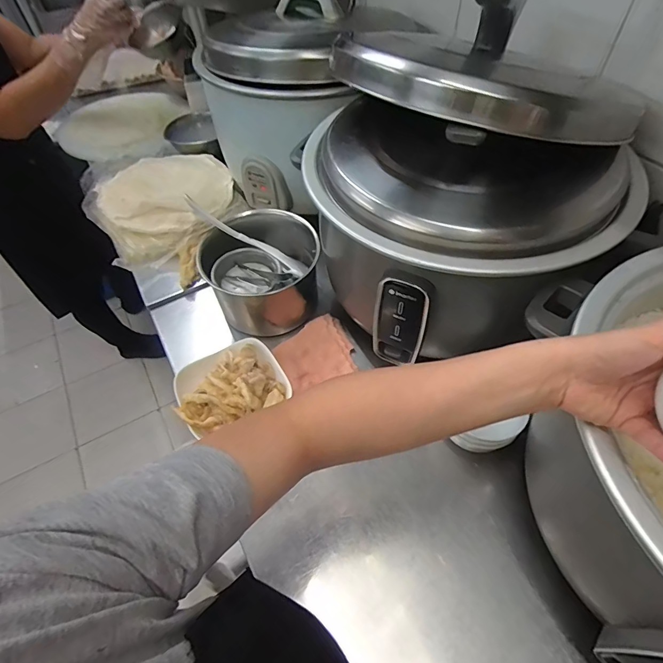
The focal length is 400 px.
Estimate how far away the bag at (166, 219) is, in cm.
85.5
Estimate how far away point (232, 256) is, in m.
0.64
